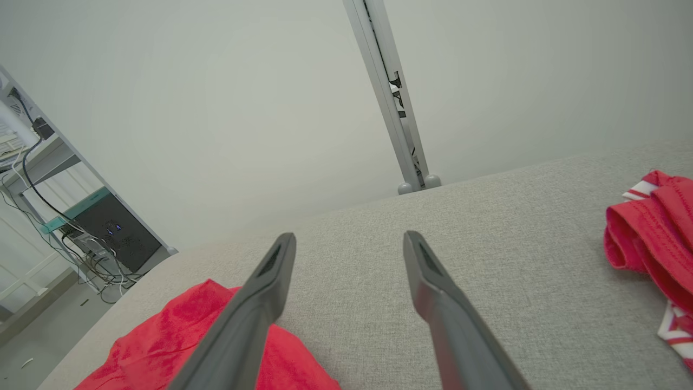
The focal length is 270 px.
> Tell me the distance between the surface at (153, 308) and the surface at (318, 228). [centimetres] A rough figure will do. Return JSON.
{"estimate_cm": 30}
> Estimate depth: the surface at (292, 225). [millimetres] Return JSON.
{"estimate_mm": 491}
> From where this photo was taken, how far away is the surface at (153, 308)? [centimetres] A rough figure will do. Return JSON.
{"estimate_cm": 43}
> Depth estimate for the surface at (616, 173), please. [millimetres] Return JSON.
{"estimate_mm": 282}
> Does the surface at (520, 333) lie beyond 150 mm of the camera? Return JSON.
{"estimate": true}
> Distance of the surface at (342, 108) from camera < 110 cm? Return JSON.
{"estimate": true}
